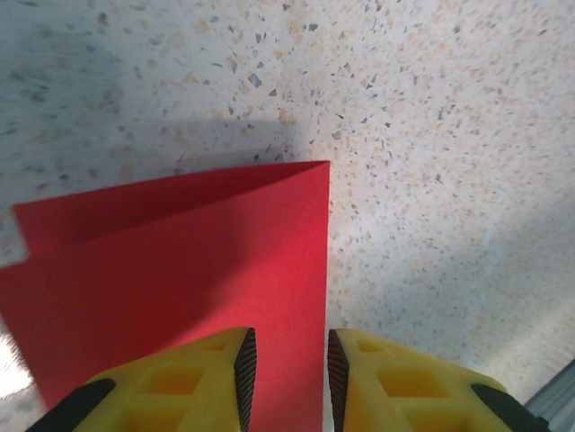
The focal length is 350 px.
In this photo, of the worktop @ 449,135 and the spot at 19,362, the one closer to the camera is the spot at 19,362.
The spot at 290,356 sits one hundred fifty-one millimetres from the camera.
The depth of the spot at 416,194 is one hundred seventy-three millimetres.
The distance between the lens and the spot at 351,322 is one hundred seventy-seven millimetres.
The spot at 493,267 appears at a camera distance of two hundred forty-one millimetres.
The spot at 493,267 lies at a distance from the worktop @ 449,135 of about one hundred nineteen millimetres.
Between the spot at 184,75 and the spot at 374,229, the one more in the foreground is the spot at 184,75.
